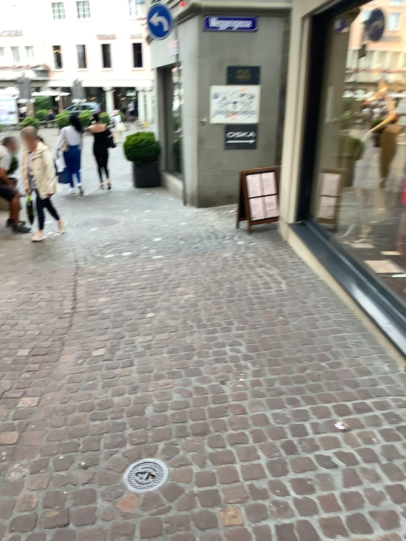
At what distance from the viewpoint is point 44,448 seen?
7.19 ft

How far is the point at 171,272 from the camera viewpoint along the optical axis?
4.68 meters

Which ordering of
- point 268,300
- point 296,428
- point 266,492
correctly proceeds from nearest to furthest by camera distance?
point 266,492, point 296,428, point 268,300

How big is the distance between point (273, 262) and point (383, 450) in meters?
2.92

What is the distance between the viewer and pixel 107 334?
3.38 m

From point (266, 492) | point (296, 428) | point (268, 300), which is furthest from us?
point (268, 300)

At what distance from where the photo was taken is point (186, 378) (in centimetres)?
276

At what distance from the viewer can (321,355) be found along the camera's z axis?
2.95 metres

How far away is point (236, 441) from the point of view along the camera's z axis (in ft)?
7.19

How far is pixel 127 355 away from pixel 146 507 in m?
1.31

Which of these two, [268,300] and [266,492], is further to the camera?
[268,300]

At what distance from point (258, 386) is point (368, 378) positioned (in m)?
0.66

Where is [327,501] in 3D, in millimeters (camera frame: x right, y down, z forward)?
(512, 964, 1837)

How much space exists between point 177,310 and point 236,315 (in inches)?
19.8

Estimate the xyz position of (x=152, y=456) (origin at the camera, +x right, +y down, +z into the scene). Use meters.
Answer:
(-0.24, 0.91, 2.12)

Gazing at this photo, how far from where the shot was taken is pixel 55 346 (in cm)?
320

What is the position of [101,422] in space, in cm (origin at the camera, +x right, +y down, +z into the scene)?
(-53, 83, 237)

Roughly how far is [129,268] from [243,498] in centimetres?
328

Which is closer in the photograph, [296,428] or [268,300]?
[296,428]

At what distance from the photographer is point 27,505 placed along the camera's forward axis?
1.86 m

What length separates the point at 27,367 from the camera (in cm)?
293

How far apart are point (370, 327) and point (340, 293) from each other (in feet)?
2.04
